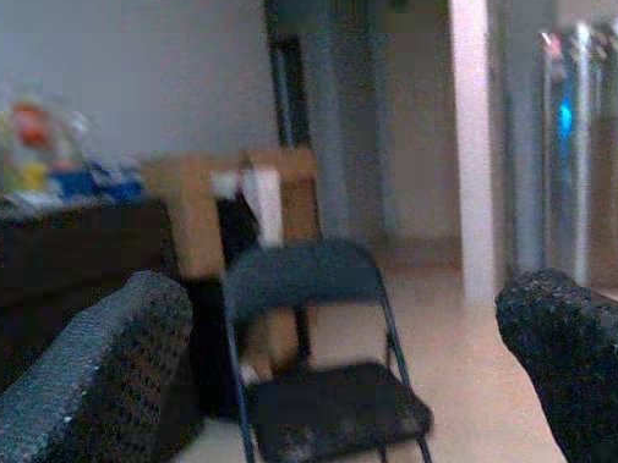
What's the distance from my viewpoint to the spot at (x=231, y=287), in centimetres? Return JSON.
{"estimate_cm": 111.3}

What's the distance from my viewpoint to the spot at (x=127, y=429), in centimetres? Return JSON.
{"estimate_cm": 7.3}

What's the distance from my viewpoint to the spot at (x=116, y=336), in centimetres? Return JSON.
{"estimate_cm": 7.1}

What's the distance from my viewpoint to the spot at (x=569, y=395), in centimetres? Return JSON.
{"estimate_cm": 7.8}

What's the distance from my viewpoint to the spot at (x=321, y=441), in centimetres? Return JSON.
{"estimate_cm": 90.9}

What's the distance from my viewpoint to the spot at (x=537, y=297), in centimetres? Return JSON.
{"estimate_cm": 8.9}

